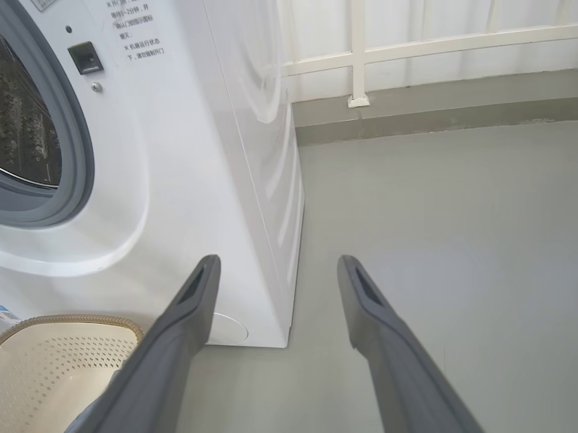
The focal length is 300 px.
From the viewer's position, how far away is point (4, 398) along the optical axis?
41.4cm

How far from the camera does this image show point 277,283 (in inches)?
16.45

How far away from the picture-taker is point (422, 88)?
3.403 ft

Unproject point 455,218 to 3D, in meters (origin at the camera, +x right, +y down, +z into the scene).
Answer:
(0.360, 0.005, 0.654)

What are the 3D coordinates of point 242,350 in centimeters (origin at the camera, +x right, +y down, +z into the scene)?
(-7.9, 23.1, 50.1)

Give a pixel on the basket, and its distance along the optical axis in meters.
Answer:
(41, 360), 0.470 meters

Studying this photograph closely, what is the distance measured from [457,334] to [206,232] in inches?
16.38

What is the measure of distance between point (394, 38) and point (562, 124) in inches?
21.32

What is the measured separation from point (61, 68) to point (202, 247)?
0.687 feet

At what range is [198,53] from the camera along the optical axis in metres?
0.208

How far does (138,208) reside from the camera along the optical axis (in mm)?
313

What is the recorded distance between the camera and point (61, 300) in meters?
0.444

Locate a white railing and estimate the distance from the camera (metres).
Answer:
[427,41], 0.868 metres

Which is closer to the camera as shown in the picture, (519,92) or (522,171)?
(522,171)

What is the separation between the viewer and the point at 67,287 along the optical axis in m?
0.414

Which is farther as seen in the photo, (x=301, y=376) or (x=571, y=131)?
(x=571, y=131)

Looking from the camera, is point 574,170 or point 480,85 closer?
point 574,170

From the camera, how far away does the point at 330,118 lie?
97.6cm

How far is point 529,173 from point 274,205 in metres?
0.677
